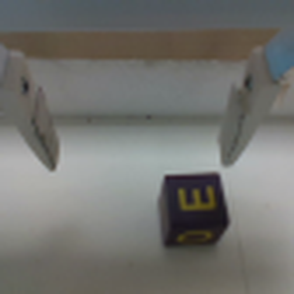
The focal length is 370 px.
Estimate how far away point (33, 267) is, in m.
0.226
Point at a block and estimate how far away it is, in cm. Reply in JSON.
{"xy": [194, 208], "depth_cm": 21.7}
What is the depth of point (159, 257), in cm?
23.4
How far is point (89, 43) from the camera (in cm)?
21.9
